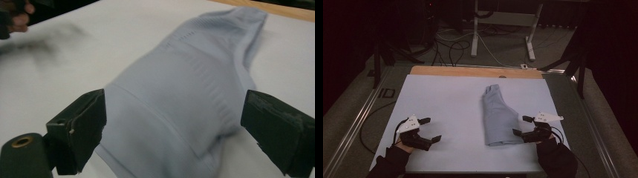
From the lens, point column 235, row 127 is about 6.8 inches away.
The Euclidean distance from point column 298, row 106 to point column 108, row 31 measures 14.9 inches.
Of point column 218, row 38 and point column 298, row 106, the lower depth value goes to point column 298, row 106.
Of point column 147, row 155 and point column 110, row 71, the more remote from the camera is point column 110, row 71.
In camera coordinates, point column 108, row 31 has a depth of 15.1 inches.
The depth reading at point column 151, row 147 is 6.3 inches.
